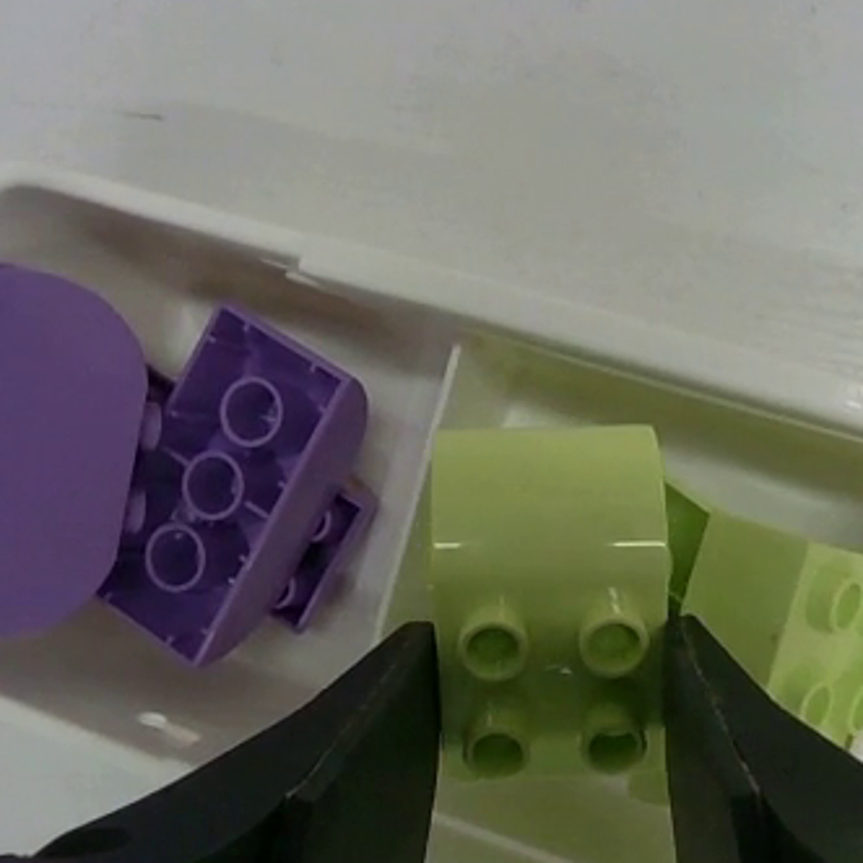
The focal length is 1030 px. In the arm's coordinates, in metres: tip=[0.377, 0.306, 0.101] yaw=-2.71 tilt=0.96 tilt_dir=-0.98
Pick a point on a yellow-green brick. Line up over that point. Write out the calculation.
Yellow-green brick: pixel (544, 560)
Where the gripper would land: (551, 642)
Error right in the picture ≈ 0.002 m
Error up in the picture ≈ 0.011 m
Picture right, in the arm's axes = (cos(yaw), sin(yaw)) = (cos(-2.71), sin(-2.71)) = (-0.908, -0.418)
Picture up, in the arm's axes = (-sin(yaw), cos(yaw)) = (0.418, -0.908)
Move = error right × picture right + error up × picture up = 0.002 × (-0.908, -0.418) + 0.011 × (0.418, -0.908) = (0.003, -0.011) m
Target = tip + move = (0.377, 0.306) + (0.003, -0.011) = (0.380, 0.295) m
Length of the move = √(0.003² + (-0.011)²) = 0.011 m
Lined up already (within 0.02 m)? 0.011 < 0.02, so yes
